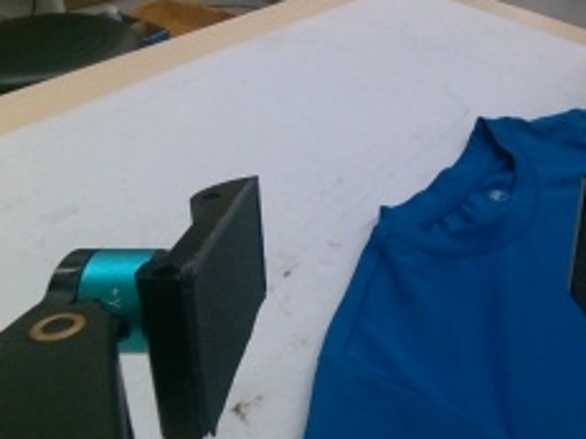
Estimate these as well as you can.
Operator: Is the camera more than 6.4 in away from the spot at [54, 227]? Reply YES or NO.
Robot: YES
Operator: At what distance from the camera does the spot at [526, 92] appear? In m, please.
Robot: 0.435 m
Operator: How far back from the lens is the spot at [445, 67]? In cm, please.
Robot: 46.5 cm
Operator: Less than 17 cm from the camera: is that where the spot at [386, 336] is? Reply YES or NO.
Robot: NO
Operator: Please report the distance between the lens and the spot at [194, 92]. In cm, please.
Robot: 41.7 cm
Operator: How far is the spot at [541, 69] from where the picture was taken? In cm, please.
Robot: 47.0 cm
